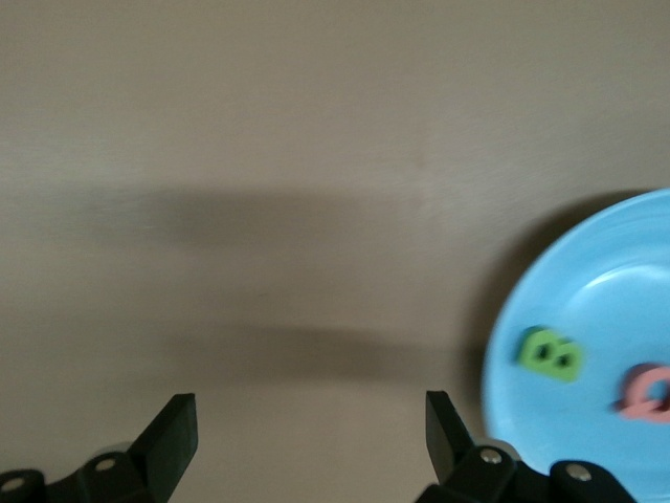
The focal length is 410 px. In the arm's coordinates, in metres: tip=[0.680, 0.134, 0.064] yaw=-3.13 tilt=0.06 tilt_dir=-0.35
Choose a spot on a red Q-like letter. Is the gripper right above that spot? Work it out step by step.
Red Q-like letter: pixel (649, 392)
Going straight down, the gripper lands at: (323, 346)
Error right in the picture ≈ 0.180 m
Error up in the picture ≈ -0.024 m
Picture right, in the arm's axes = (cos(yaw), sin(yaw)) = (cos(-3.13), sin(-3.13)) = (-1.000, -0.012)
Picture up, in the arm's axes = (-sin(yaw), cos(yaw)) = (0.012, -1.000)
Move = error right · picture right + error up · picture up = 0.180 · (-1.000, -0.012) + (-0.024) · (0.012, -1.000) = (-0.180, 0.022) m
New position = tip + move = (0.680, 0.134) + (-0.180, 0.022) = (0.500, 0.156) m
Distance to move = √((-0.180)² + 0.022²) = 0.181 m
Lined up (within 0.02 m)? 0.181 ≥ 0.02, so no
